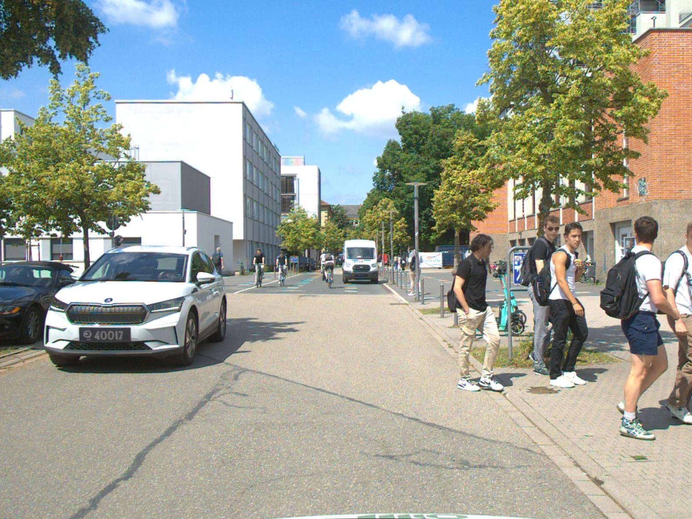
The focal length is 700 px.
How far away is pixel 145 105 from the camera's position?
2690 inches

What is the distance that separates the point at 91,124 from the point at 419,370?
2440 cm

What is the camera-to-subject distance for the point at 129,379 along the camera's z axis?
344 inches

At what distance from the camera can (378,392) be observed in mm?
8007

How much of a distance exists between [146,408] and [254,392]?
1293 mm

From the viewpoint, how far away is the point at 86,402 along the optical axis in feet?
24.4

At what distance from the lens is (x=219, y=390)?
820 centimetres

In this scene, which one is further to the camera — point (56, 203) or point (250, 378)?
point (56, 203)

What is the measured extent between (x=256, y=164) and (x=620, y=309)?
7466cm

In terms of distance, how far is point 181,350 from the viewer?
9403mm

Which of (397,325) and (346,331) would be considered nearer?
(346,331)

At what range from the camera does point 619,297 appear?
18.7 feet

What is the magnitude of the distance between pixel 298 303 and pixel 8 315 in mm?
11505

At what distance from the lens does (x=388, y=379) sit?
8.79m

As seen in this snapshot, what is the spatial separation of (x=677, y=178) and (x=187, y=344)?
21098 mm

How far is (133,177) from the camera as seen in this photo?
1222 inches

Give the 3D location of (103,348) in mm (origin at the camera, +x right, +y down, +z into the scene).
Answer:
(-3132, 1099, 9189)

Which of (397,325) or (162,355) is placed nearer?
(162,355)

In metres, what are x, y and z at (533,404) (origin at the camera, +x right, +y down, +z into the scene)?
(1.96, 1.45, 7.23)

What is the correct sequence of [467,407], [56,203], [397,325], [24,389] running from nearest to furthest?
1. [467,407]
2. [24,389]
3. [397,325]
4. [56,203]

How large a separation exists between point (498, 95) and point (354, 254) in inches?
1219

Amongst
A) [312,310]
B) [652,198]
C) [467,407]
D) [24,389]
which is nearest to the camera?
[467,407]

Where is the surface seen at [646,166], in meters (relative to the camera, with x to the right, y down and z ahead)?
(11.06, -3.25, 25.22)
